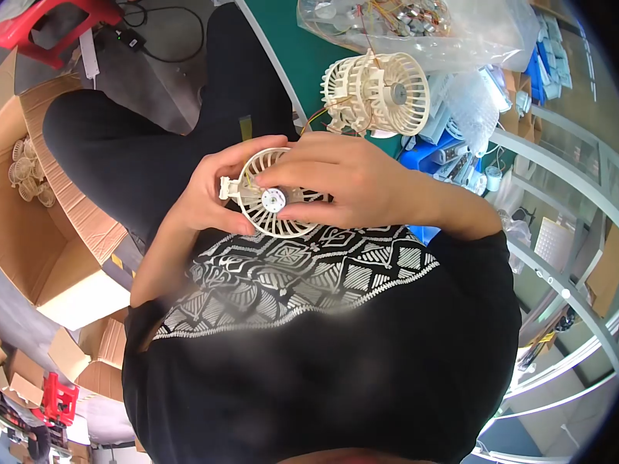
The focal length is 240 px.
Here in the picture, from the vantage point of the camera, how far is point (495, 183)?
0.519 meters

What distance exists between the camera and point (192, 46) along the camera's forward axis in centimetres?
59.5

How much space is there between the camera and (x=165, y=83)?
596 millimetres

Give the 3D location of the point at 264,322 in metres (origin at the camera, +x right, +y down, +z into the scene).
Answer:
(-0.044, 0.092, 0.225)

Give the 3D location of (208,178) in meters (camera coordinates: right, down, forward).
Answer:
(-0.100, -0.055, 0.218)

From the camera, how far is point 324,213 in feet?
0.683

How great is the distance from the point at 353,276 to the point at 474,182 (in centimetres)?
37.2

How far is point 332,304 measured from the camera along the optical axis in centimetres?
22.3

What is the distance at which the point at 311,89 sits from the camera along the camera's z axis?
0.776 ft

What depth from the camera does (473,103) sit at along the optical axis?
11.04 inches

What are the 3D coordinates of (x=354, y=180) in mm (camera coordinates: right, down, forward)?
(33, -38, 170)

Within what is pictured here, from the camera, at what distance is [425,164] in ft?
1.254

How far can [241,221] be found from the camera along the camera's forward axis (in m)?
0.203
